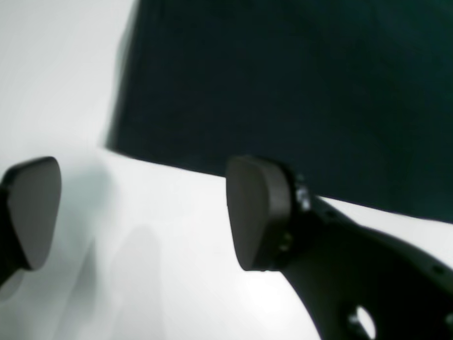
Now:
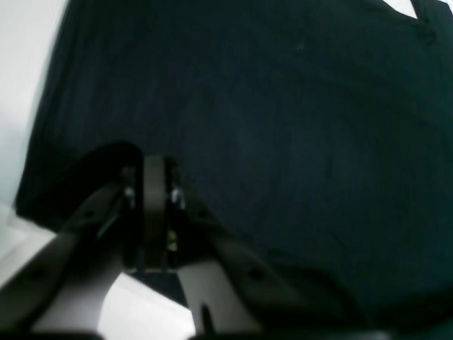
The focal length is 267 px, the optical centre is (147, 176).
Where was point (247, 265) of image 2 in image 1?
on the gripper
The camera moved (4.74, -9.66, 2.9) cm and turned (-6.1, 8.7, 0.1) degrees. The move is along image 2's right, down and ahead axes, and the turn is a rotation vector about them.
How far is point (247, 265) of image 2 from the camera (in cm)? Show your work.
Match in image 1: it moves with the camera, so can't triangulate
Estimated depth ≈ 6.4 cm
